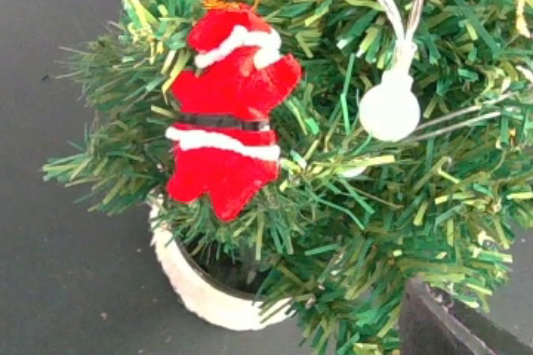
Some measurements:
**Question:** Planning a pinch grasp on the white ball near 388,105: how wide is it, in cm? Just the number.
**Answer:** 1.5

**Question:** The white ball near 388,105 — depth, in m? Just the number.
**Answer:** 0.149

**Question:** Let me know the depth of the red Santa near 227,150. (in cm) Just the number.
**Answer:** 15.4

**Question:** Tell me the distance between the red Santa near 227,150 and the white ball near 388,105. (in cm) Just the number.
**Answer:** 4.3

